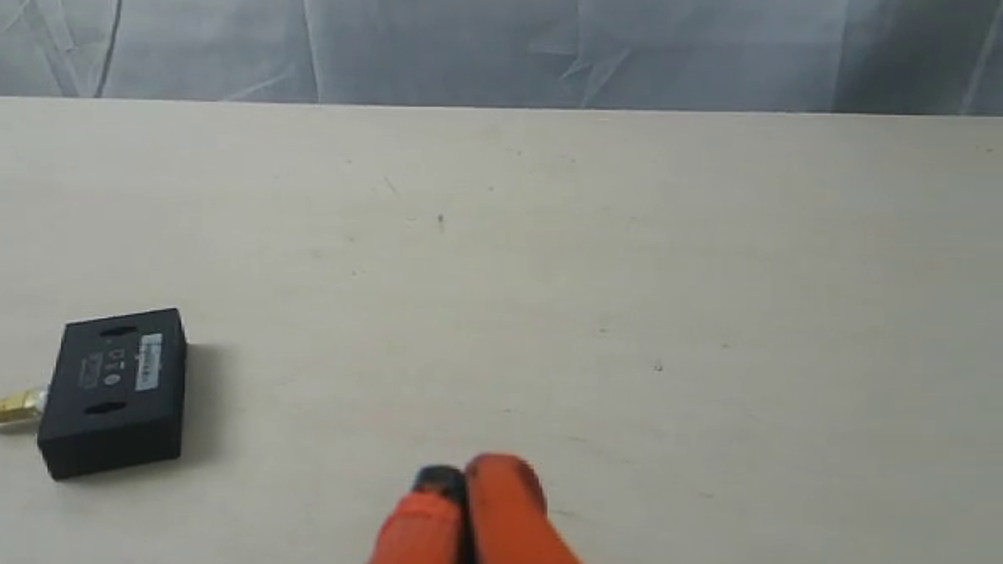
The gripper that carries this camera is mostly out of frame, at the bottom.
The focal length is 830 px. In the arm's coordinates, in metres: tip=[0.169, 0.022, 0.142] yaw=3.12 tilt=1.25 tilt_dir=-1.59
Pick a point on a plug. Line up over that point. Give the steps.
Plug: at (11, 410)
Where the gripper would land: below the picture
Offset right in the picture: about -0.200 m
Offset up in the picture: about 0.197 m
Picture right, in the arm's axes = (cos(yaw), sin(yaw)) = (cos(3.12), sin(3.12)) = (-1.000, 0.022)
Picture up, in the arm's axes = (-sin(yaw), cos(yaw)) = (-0.022, -1.000)
Move = offset right * picture right + offset up * picture up = -0.200 * (-1.000, 0.022) + 0.197 * (-0.022, -1.000) = (0.196, -0.201) m
Target = tip + move = (0.169, 0.022) + (0.196, -0.201) = (0.365, -0.179) m
Length of the move = sqrt(0.196^2 + (-0.201)^2) = 0.281 m
Lined up before the move (within 0.02 m)? 0.281 >= 0.02, so no
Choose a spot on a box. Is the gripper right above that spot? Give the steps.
Box: at (117, 385)
Where the gripper would land: below the picture
Offset right in the picture: about -0.148 m
Offset up in the picture: about 0.198 m
Picture right, in the arm's axes = (cos(yaw), sin(yaw)) = (cos(3.12), sin(3.12)) = (-1.000, 0.022)
Picture up, in the arm's axes = (-sin(yaw), cos(yaw)) = (-0.022, -1.000)
Move = offset right * picture right + offset up * picture up = -0.148 * (-1.000, 0.022) + 0.198 * (-0.022, -1.000) = (0.144, -0.201) m
Target = tip + move = (0.169, 0.022) + (0.144, -0.201) = (0.313, -0.179) m
Length of the move = sqrt(0.144^2 + (-0.201)^2) = 0.247 m
Lined up (within 0.02 m)? 0.247 >= 0.02, so no
